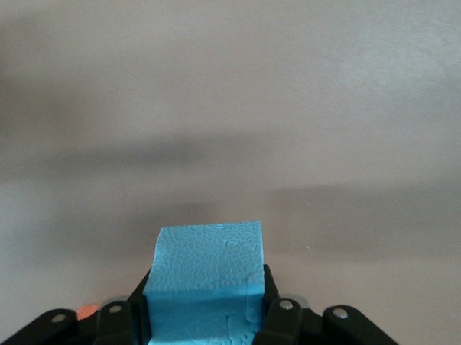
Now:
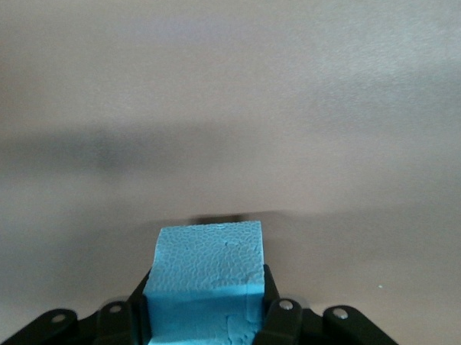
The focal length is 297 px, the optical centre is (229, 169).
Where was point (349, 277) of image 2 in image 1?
[284, 242]
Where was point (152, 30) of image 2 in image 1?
[142, 74]
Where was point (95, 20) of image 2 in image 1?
[107, 69]
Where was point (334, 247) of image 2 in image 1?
[271, 220]
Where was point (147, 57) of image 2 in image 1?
[140, 91]
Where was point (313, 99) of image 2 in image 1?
[248, 116]
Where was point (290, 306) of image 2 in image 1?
on the gripper
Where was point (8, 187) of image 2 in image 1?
[56, 178]
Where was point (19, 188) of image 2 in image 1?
[63, 179]
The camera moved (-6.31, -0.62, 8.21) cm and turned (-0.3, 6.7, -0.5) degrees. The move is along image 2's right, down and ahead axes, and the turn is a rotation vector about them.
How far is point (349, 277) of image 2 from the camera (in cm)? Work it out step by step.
In image 1: (284, 242)
Lens distortion: small
Without the rotation = (284, 242) rotated by (0.3, -6.7, 0.5) degrees = (248, 240)
Disparity in x = 248 − 349 = -101 px
Pixels from centre = 248 − 229 = 19 px
Depth = (focal length × move right − pixels from centre × move ahead) ÷ disparity = (297 × (-6.31) − 19 × 8.21) ÷ (-101) = (-1874.07 − 155.99) ÷ (-101) = -2030.06 ÷ (-101) = 20.1 cm
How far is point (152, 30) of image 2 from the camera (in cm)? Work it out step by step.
In image 1: (142, 74)
Lens distortion: small
Without the rotation = (142, 74) rotated by (0.3, -6.7, 0.5) degrees = (103, 67)
Disparity in x = 103 − 152 = -49 px
Pixels from centre = 103 − 229 = -126 px
Depth = (focal length × move right − pixels from centre × move ahead) ÷ disparity = (297 × (-6.31) − (-126) × 8.21) ÷ (-49) = (-1874.07 − (-1034.46)) ÷ (-49) = -839.61 ÷ (-49) = 17.1 cm
